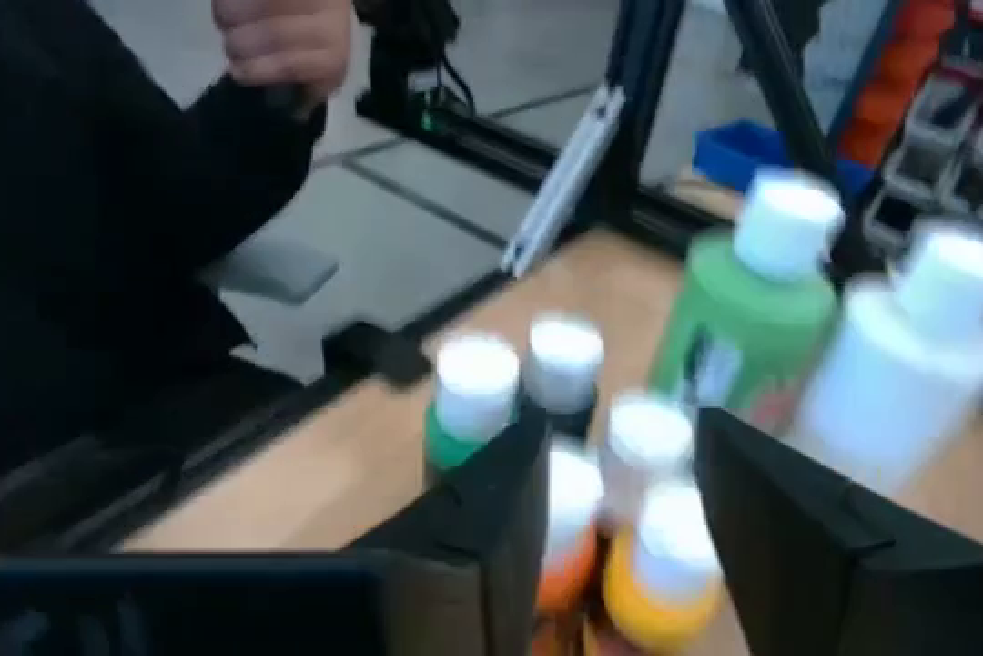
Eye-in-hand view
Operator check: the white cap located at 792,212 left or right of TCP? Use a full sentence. For alignment with the white cap located at 792,212, the direction of travel is right.
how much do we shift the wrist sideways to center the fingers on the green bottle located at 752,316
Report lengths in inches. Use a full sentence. To be in line with the green bottle located at 752,316, the fingertips should slide 1.8 inches to the right.
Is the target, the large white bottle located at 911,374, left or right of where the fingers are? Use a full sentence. The side of the gripper that the large white bottle located at 911,374 is on is the right.
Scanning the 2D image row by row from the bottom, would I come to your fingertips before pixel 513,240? Yes.
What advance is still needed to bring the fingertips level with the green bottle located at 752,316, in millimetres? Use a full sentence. The forward distance from the fingertips along the approach axis to the green bottle located at 752,316 is 75 millimetres.
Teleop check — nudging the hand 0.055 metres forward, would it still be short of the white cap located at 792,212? yes
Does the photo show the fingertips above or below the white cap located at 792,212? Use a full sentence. In the photo, the fingertips are below the white cap located at 792,212.
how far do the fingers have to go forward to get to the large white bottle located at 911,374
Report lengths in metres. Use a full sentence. The large white bottle located at 911,374 lies ahead of the gripper tips, along the gripper axis, by 0.063 metres.
